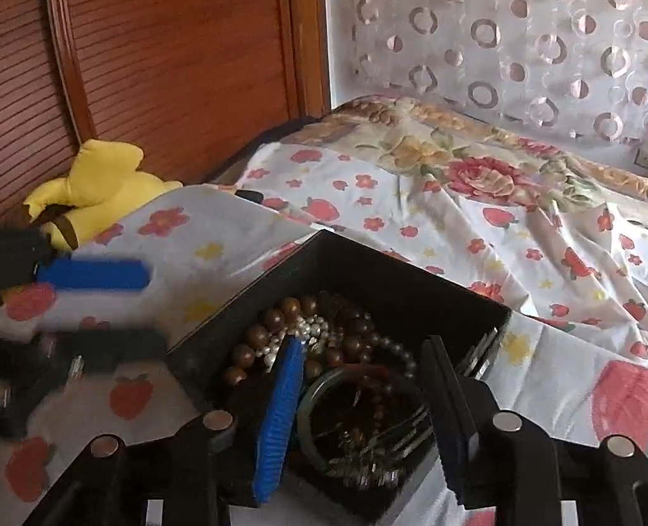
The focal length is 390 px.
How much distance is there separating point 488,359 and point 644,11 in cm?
185.1

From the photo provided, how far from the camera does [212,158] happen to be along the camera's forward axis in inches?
40.81

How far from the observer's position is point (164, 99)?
83.2 cm

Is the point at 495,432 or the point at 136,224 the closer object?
the point at 495,432

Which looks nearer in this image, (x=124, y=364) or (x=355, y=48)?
(x=124, y=364)

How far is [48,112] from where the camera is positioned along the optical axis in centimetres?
62.0

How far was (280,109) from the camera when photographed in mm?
1193

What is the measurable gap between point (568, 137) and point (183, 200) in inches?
72.01

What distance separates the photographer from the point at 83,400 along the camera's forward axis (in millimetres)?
220

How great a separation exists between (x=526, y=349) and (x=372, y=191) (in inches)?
27.33

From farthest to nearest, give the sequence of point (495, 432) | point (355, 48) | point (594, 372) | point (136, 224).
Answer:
1. point (355, 48)
2. point (136, 224)
3. point (594, 372)
4. point (495, 432)

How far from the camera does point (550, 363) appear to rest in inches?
8.27

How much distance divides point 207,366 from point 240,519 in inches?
3.33

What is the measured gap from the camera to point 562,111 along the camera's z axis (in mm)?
1482

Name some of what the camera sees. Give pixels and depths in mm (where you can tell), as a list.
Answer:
- yellow plush toy (94, 193): 578 mm
- black box (408, 293): 213 mm
- dark green bangle (327, 388)
- flowered bedsheet (584, 262): 624 mm

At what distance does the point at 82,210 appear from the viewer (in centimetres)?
59.0

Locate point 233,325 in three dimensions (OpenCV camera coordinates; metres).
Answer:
(-0.050, 0.034, 0.208)

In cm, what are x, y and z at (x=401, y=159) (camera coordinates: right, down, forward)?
(20.3, -27.4, 98.2)
